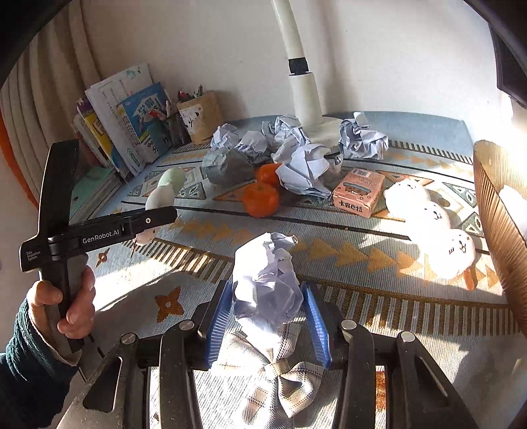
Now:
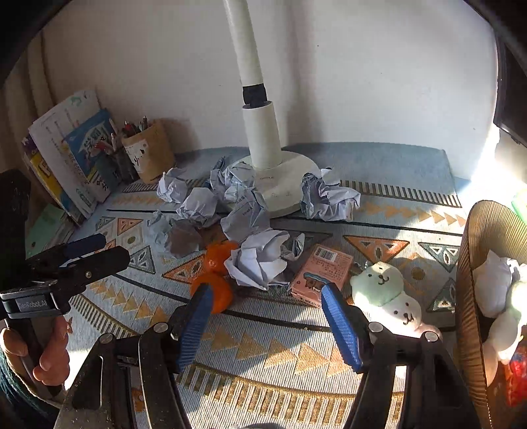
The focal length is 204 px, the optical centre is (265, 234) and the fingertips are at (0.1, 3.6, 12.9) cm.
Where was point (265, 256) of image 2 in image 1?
[312, 157]
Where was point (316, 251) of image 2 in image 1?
[353, 171]
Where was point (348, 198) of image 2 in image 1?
[378, 139]
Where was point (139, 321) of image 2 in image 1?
[183, 235]
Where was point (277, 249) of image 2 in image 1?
[321, 156]
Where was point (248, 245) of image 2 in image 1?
[298, 151]
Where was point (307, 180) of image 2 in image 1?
[344, 125]
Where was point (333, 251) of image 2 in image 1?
[367, 171]
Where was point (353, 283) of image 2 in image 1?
[387, 194]
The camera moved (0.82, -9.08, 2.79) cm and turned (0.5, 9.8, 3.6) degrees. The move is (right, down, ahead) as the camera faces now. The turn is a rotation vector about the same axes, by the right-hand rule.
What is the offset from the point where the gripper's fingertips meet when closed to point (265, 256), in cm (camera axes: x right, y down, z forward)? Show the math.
In image 1: (312, 157)
Lens distortion: small
Corrected for the turn = (312, 157) rotated by (-0.5, -9.8, -3.6) degrees = (272, 159)
Parallax in y = 159 - 256 = -97 px
Pixels from centre = 159 - 234 = -75 px
Depth = (focal length · move down - pixels from centre · move ahead) / parallax = (204 · (-9.08) - (-75) · 2.79) / (-97) = (-1852.32 - (-209.25)) / (-97) = -1643.07 / (-97) = 16.9 cm
Right of the camera = (x - centre x) · depth / focal length = (265 - 265) · 16.9 / 204 = 0.0 cm
Down from the camera = (y - centre y) · depth / focal length = (256 - 234) · 16.9 / 204 = 1.8 cm
From the fingertips = (right, down, depth) - fingertips = (0.0, 1.8, 16.9) - (0.1, 3.6, 12.9) = (-0.1, -1.8, 4.0) cm
If I closed now, would that point be between the fingertips? no
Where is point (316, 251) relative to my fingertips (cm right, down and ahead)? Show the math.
In image 1: (353, 171)
Lens distortion: too large to triangulate
Depth by eye ≈ 19.3 cm
Right of the camera = (x - centre x) · depth / focal length = (316 - 265) · 19.3 / 204 = 4.8 cm
Down from the camera = (y - centre y) · depth / focal length = (251 - 234) · 19.3 / 204 = 1.6 cm
From the fingertips = (right, down, depth) - fingertips = (4.8, 1.6, 19.3) - (0.1, 3.6, 12.9) = (4.7, -2.0, 6.4) cm
If I closed now, would that point be between the fingertips? no
